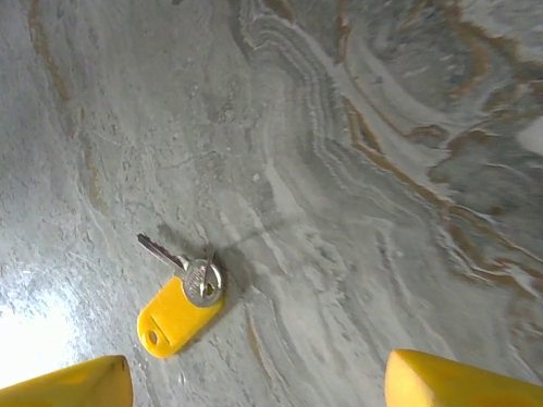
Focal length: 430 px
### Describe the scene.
A metal key with a yellow plastic tag lies on a grey, stone-patterned surface with brown and white veins. Two yellow gripper fingertips show at the bottom edge, and a bright reflection glares at the lower left.

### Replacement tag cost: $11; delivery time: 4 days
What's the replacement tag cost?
It's $11

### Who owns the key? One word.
Unknown

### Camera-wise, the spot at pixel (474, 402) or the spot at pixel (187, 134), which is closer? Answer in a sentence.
Of the spot at pixel (474, 402) and the spot at pixel (187, 134), the camera is closer to the spot at pixel (474, 402).

